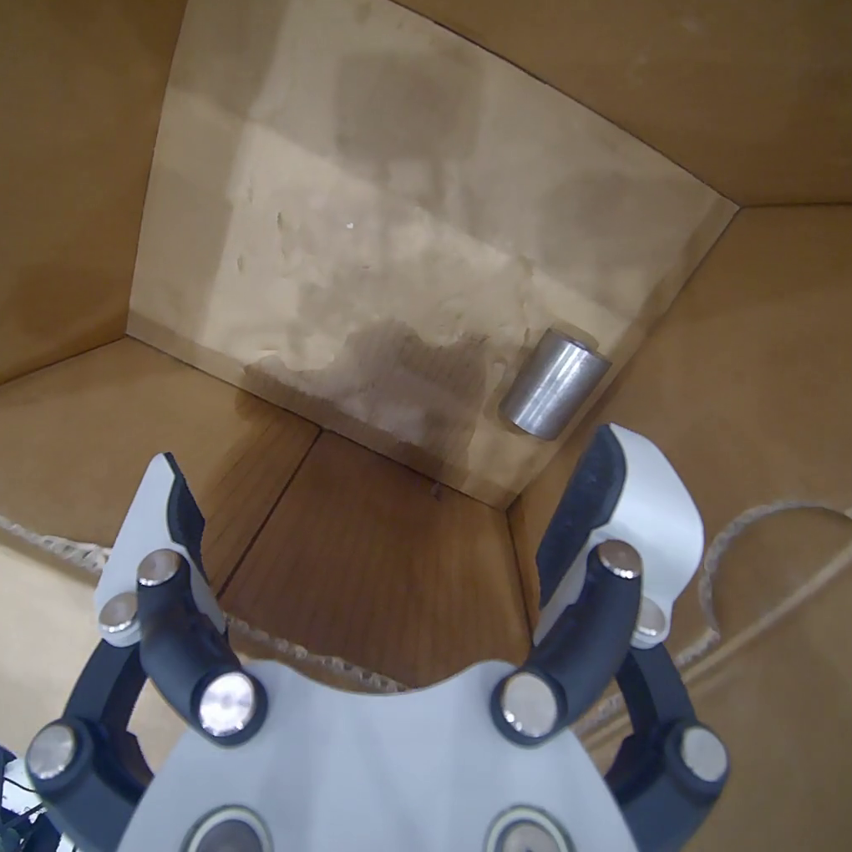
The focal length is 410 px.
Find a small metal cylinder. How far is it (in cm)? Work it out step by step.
Location: (555, 382)
Edges: (519, 430), (585, 339)
Size in the image = sqrt((585 - 519)**2 + (430 - 339)**2) = 112 px
Actual size ~ 6.3 cm
Depth = focal length * actual size / size in the image = 410 * 6.3 / 112 = 23.1 cm
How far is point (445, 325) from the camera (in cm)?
24.2
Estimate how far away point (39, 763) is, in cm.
6.0
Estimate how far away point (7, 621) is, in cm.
14.5
